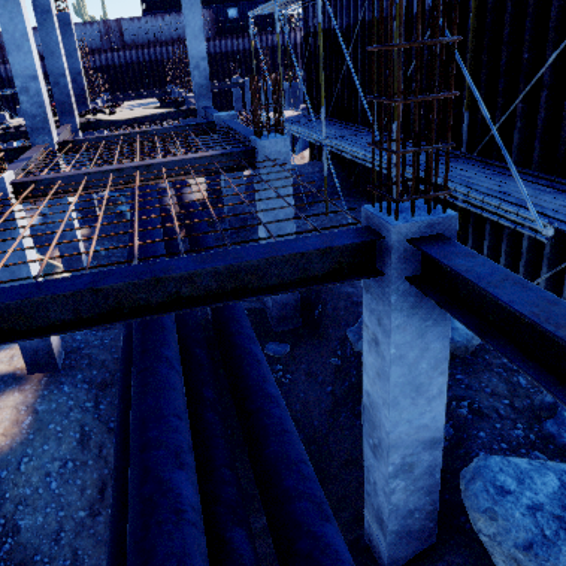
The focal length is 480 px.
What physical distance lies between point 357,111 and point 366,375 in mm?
11416

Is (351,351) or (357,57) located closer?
(351,351)

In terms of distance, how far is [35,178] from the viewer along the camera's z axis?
7.82m

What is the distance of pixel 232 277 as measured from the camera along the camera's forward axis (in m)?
4.20

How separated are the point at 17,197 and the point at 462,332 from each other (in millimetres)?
7566

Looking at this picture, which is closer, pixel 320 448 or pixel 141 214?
pixel 320 448

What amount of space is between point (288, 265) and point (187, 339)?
4.11 metres

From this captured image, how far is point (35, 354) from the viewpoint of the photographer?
893 centimetres

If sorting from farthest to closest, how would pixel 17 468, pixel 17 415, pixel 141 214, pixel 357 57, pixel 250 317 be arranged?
pixel 357 57 > pixel 141 214 > pixel 250 317 > pixel 17 415 > pixel 17 468

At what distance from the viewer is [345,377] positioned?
29.3ft

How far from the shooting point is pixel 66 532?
6.83m

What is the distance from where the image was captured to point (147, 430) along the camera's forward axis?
5.14 metres

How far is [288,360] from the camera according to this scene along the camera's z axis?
965 cm

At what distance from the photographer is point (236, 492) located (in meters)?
5.37

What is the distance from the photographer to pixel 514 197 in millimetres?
7417

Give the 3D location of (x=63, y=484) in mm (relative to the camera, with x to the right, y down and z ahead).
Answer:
(-3446, 3114, 7351)

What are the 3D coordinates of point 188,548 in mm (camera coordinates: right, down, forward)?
(-793, 2150, 4013)

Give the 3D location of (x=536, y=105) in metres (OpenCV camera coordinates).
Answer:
(4.21, -3.03, 8.37)

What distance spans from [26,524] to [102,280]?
5.01m

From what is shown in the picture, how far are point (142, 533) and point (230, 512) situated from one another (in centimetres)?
116

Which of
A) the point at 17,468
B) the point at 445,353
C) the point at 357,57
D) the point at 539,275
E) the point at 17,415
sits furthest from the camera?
the point at 357,57

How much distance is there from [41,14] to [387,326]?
53.6ft
